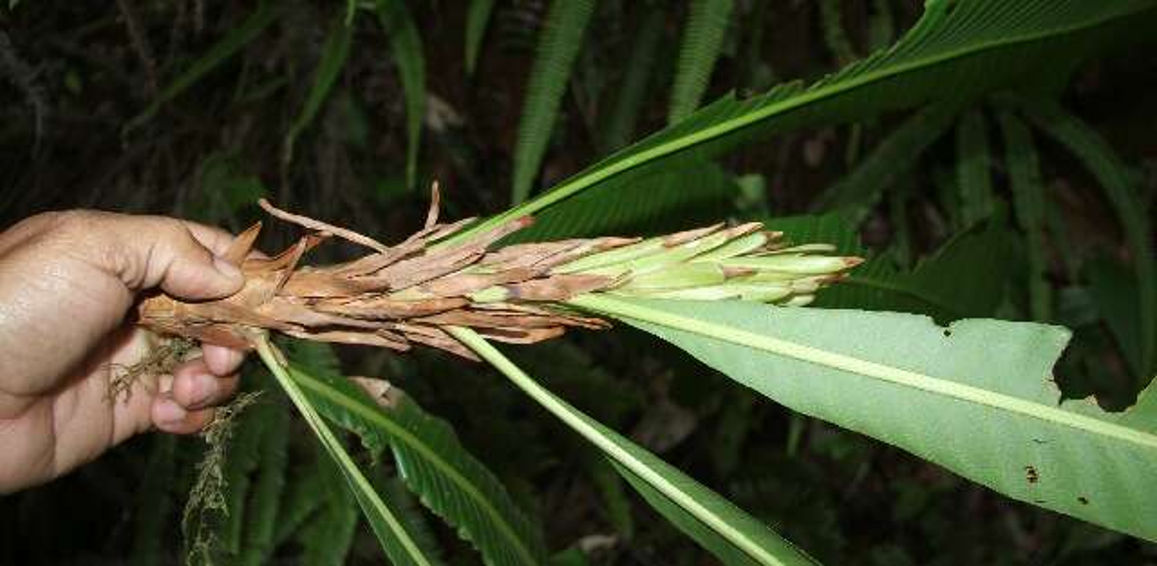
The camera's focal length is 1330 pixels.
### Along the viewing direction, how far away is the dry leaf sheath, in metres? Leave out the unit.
0.439

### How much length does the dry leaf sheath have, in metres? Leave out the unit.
0.240

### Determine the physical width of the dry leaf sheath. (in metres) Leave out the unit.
0.035

